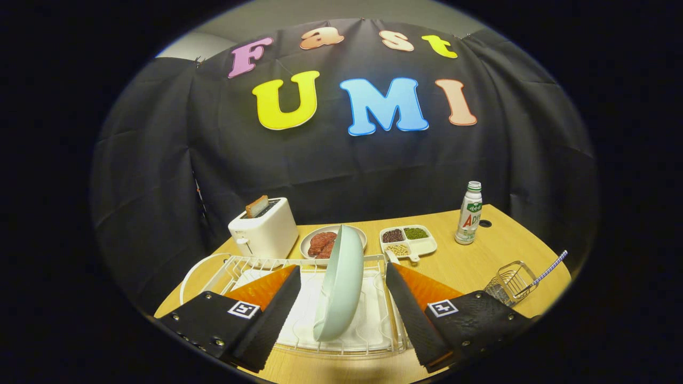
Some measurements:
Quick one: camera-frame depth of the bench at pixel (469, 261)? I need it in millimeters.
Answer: I'd estimate 327 millimeters.
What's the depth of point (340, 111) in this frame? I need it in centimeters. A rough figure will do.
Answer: Roughly 63 centimeters.
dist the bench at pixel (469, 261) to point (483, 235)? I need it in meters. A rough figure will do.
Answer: Looks like 0.16 meters.
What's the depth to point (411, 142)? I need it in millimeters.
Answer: It's about 664 millimeters away.
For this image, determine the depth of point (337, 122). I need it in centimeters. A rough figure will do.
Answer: Maybe 64 centimeters.
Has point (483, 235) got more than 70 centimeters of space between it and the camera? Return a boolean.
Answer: False
